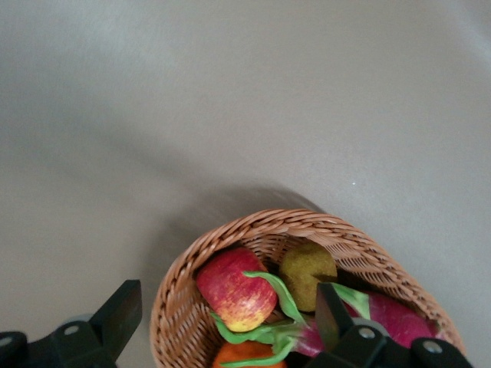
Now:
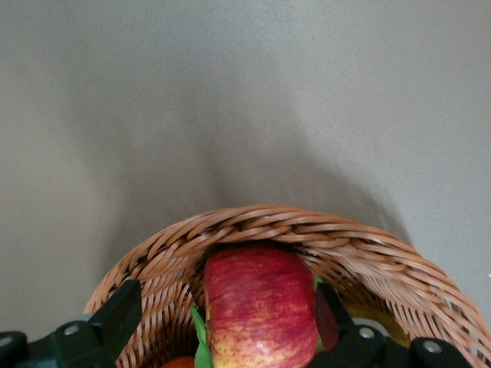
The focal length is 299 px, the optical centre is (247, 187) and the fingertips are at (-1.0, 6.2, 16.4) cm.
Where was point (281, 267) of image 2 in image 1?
[229, 260]
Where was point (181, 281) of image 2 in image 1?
[196, 303]
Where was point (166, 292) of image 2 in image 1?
[191, 315]
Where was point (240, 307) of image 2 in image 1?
[219, 292]
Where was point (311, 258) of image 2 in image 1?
[254, 241]
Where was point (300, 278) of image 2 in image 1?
[241, 259]
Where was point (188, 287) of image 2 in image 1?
[203, 304]
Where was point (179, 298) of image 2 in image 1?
[202, 314]
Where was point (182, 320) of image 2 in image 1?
[213, 325]
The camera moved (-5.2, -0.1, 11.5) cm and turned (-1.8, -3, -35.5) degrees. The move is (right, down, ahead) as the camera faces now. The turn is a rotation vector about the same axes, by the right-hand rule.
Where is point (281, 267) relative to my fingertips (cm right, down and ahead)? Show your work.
In image 1: (229, 260)
Lens distortion: small
Corrected for the turn = (229, 260) rotated by (1.8, 3, 35.5) degrees = (208, 231)
Parallax in x = 208 - 281 = -73 px
Pixels from centre = 208 - 247 = -39 px
Depth = (focal length * move right - pixels from centre * move ahead) / parallax = (299 * (-5.2) - (-39) * 11.5) / (-73) = (-1554.8 - (-448.5)) / (-73) = -1106.3 / (-73) = 15.2 cm
Right of the camera = (x - centre x) * depth / focal length = (281 - 247) * 15.2 / 299 = 1.7 cm
Down from the camera = (y - centre y) * depth / focal length = (267 - 187) * 15.2 / 299 = 4.1 cm
Offset = (right, down, depth) - fingertips = (1.7, 4.1, 15.2) - (-1.0, 6.2, 16.4) = (2.7, -2.1, -1.2) cm
If I closed now, would that point be between the fingertips? no
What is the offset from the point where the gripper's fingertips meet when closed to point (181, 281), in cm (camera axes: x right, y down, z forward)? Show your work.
In image 1: (196, 303)
Lens distortion: small
Corrected for the turn = (196, 303) rotated by (1.8, 3, 35.5) degrees = (158, 246)
Parallax in y = 246 - 281 = -35 px
Pixels from centre = 246 - 187 = 59 px
Depth = (focal length * move down - pixels from centre * move ahead) / parallax = (299 * (-0.1) - 59 * 11.5) / (-35) = (-29.9 - 678.5) / (-35) = -708.4 / (-35) = 20.2 cm
Right of the camera = (x - centre x) * depth / focal length = (181 - 247) * 20.2 / 299 = -4.5 cm
Down from the camera = (y - centre y) * depth / focal length = (281 - 187) * 20.2 / 299 = 6.4 cm
Offset = (right, down, depth) - fingertips = (-4.5, 6.4, 20.2) - (-1.0, 6.2, 16.4) = (-3.5, 0.2, 3.8) cm
If I closed now, would that point be between the fingertips? no
